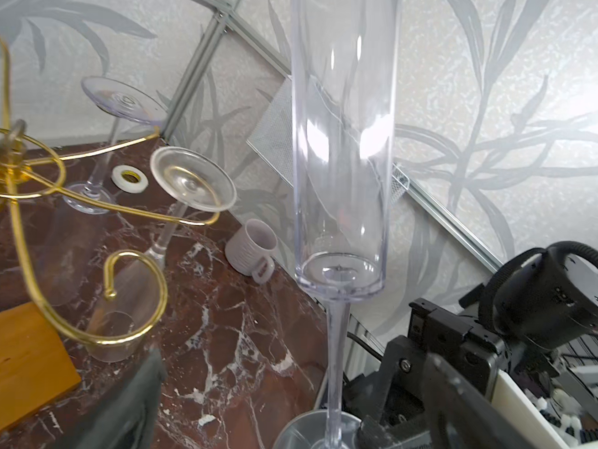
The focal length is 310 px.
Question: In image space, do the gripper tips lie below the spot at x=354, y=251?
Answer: Yes.

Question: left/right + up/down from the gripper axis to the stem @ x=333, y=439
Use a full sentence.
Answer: To center the stem @ x=333, y=439 on the tool axis, the gripper moves 2.3 cm right and 9.5 cm down.

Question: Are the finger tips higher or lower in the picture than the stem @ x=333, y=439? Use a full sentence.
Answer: In the picture, the finger tips appear higher than the stem @ x=333, y=439.

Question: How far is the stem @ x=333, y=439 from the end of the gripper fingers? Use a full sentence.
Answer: The distance from the fingertips to the stem @ x=333, y=439 is 10.2 cm.

